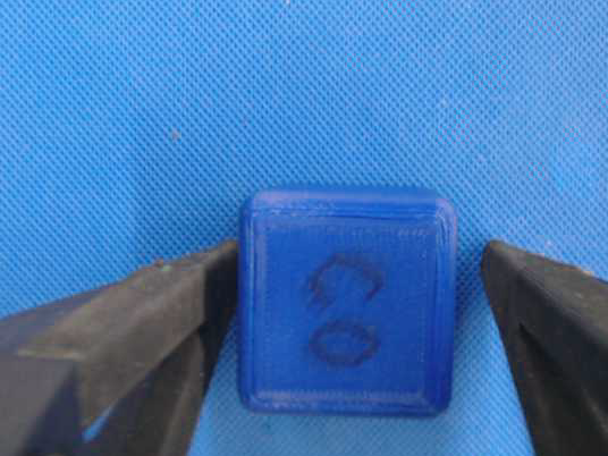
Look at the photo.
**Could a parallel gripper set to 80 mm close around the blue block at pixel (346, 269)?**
Yes

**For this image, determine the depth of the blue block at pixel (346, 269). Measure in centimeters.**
Roughly 13 cm

